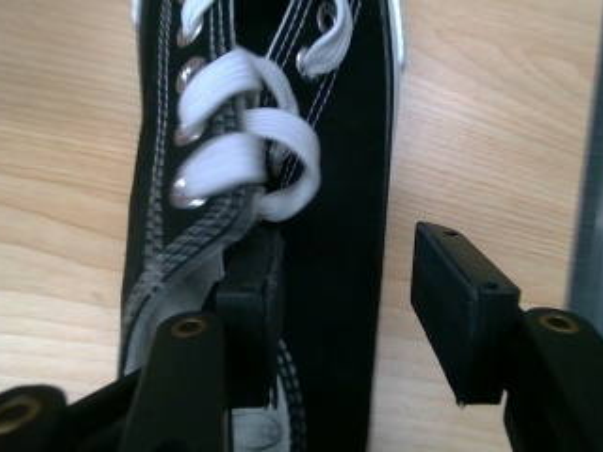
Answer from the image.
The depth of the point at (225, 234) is 3.4 inches.
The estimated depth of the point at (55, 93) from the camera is 6.1 inches.
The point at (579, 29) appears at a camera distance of 6.7 inches.
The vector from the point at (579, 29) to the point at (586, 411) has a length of 7.2 inches.
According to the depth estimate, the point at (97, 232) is 6.0 inches from the camera.
